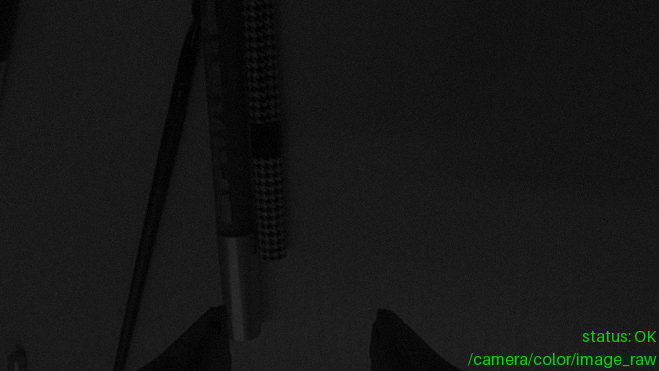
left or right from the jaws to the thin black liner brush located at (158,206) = left
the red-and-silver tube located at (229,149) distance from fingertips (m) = 0.068
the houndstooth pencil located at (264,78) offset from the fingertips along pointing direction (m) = 0.075
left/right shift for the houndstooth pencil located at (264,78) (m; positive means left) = 0.011
